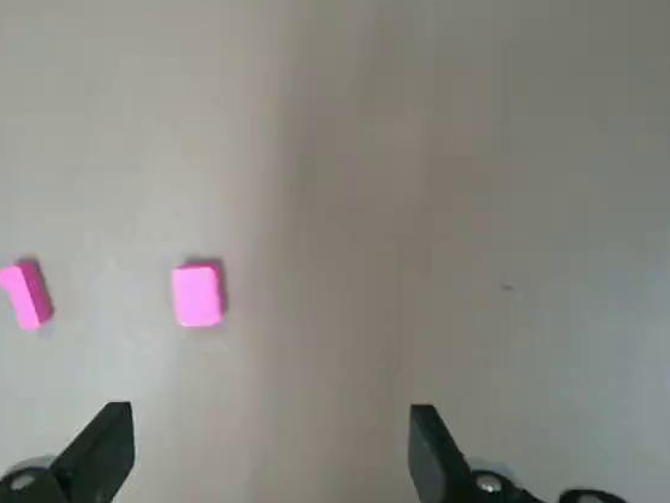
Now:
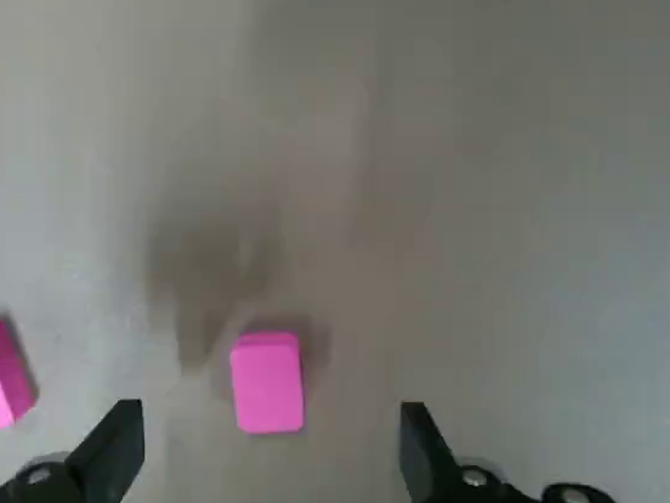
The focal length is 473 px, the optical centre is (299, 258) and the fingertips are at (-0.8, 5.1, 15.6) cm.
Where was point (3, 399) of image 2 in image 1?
[33, 310]
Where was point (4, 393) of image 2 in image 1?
[34, 307]
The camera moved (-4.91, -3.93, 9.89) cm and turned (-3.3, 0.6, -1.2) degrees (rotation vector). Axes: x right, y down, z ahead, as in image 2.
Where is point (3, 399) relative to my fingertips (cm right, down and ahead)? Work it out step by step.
Same point in image 1: (33, 310)
Lens distortion: small
Without the rotation = (33, 310) rotated by (3.3, -0.6, 1.2) degrees = (27, 277)
Shift in y = 277 - 399 = -122 px
Pixels from centre = 277 - 258 = 19 px
Depth = (focal length × move down - pixels from centre × move ahead) / shift = (473 × (-3.93) - 19 × 9.89) / (-122) = (-1858.89 - 187.91) / (-122) = -2046.8 / (-122) = 16.8 cm
Right of the camera ≈ -10.7 cm
Down from the camera ≈ 5.1 cm
Offset = (right, down, depth) - fingertips = (-10.7, 5.1, 16.8) - (-0.8, 5.1, 15.6) = (-9.9, 0.0, 1.2) cm
Would closing now pinch that exact spot? no
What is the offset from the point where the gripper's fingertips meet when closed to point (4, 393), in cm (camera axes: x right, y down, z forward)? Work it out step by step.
Same point in image 1: (34, 307)
Lens distortion: small
Without the rotation = (34, 307) rotated by (3.3, -0.6, 1.2) degrees = (28, 274)
Shift in y = 274 - 393 = -119 px
Pixels from centre = 274 - 258 = 16 px
Depth = (focal length × move down - pixels from centre × move ahead) / shift = (473 × (-3.93) - 16 × 9.89) / (-119) = (-1858.89 - 158.24) / (-119) = -2017.13 / (-119) = 17.0 cm
Right of the camera ≈ -10.8 cm
Down from the camera ≈ 4.9 cm
Offset = (right, down, depth) - fingertips = (-10.8, 4.9, 17.0) - (-0.8, 5.1, 15.6) = (-10.0, -0.2, 1.4) cm
Would closing now pinch that exact spot? no
